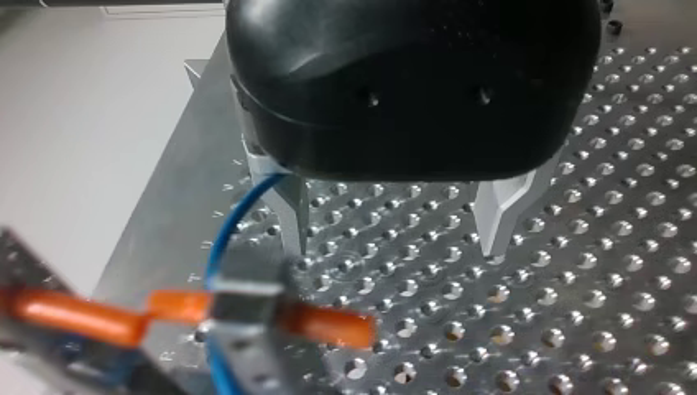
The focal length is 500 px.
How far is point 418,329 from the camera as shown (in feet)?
0.705

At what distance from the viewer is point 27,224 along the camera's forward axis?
0.943 ft

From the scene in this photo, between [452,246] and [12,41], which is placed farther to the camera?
[12,41]

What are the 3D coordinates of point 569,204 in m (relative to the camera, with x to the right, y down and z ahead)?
(0.109, -0.002, 0.251)

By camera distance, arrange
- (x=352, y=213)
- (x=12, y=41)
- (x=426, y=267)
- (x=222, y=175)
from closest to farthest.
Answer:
(x=426, y=267)
(x=352, y=213)
(x=222, y=175)
(x=12, y=41)

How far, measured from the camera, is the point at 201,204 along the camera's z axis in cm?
27.5

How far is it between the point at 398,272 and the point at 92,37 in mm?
346

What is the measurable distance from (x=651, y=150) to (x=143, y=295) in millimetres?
273

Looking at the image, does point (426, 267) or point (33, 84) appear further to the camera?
point (33, 84)

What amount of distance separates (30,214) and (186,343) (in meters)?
0.146

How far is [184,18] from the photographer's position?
1.438ft

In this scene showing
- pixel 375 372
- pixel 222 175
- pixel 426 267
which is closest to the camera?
pixel 375 372

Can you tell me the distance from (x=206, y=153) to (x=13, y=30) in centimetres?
27.8

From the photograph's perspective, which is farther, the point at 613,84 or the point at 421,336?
the point at 613,84

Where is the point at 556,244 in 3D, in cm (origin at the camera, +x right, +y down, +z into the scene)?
(9.6, 1.7, 23.6)

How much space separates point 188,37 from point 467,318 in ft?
1.083

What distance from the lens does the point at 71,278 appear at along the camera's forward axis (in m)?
0.259

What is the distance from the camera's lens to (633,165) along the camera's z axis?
265mm

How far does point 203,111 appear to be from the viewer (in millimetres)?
329

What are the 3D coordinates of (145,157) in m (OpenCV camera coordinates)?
(-0.133, -0.033, 0.322)

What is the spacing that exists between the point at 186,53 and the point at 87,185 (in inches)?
5.44

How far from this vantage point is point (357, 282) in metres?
0.233

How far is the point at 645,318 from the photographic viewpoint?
209 millimetres
